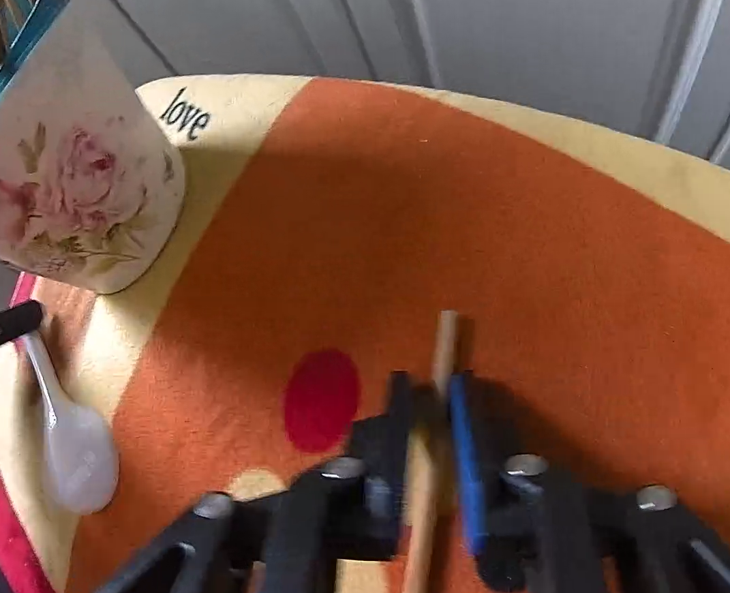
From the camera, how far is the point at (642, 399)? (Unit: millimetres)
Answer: about 104 mm
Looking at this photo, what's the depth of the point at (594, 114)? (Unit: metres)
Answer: about 0.398 m
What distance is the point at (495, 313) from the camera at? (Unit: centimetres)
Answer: about 12.8 cm
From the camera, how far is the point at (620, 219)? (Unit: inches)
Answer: about 4.8 in
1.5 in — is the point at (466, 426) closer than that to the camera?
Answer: nope
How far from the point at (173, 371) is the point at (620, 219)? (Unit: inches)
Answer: about 7.2 in
